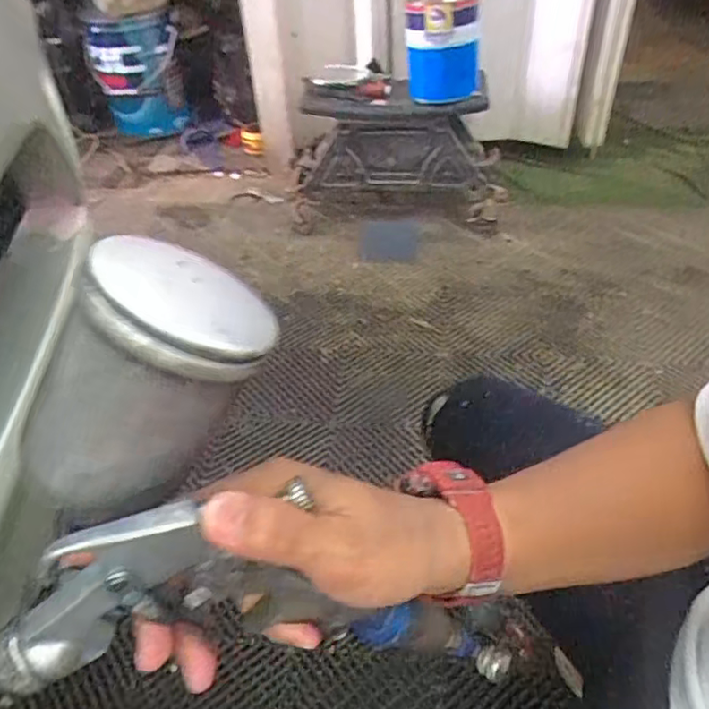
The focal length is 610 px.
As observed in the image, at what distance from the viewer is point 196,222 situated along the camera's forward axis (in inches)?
63.48

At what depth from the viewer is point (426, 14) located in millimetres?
1373

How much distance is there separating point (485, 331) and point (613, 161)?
1.057 meters

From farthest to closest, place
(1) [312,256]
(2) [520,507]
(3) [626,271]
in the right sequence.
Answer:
(1) [312,256]
(3) [626,271]
(2) [520,507]

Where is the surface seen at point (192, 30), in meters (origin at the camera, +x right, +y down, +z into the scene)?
(-0.530, -1.055, 1.986)

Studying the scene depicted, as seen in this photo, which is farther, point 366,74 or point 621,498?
point 366,74

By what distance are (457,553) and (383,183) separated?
1391 millimetres

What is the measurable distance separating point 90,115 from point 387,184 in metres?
1.226

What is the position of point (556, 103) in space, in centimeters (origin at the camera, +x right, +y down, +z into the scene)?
(62.1, -77.2, 187.3)

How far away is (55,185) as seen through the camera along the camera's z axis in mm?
556

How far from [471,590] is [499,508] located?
4.6 centimetres

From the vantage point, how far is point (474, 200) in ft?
5.044

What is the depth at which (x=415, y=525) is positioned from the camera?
29.0 centimetres

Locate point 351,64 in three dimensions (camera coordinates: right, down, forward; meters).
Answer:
(-0.008, -0.757, 1.591)

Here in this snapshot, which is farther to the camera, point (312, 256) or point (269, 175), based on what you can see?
point (269, 175)

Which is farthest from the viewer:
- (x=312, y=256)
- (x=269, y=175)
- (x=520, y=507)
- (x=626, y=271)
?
(x=269, y=175)

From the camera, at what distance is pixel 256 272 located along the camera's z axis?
1.538 metres

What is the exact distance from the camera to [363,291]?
1.392 metres

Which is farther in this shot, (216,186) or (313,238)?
(216,186)

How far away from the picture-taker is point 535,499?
34.3cm

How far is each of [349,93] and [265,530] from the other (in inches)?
60.36

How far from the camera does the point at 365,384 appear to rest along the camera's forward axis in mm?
1212

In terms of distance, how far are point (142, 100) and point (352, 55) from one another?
963mm
